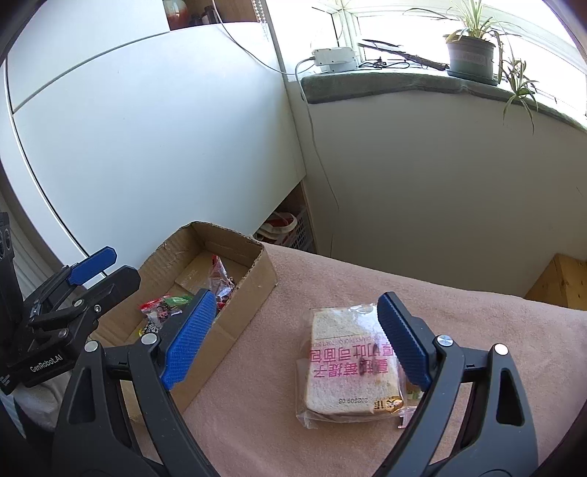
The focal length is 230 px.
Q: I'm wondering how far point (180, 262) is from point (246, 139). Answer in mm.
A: About 314 mm, straight-line.
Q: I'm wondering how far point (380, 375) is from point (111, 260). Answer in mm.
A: About 257 mm, straight-line.
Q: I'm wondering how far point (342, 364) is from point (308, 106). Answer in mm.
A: About 604 mm, straight-line.
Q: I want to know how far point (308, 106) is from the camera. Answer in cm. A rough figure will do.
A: About 56 cm.
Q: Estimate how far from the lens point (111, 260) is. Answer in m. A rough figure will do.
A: 0.16 m or so.
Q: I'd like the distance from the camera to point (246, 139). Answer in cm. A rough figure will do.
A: Approximately 48 cm.
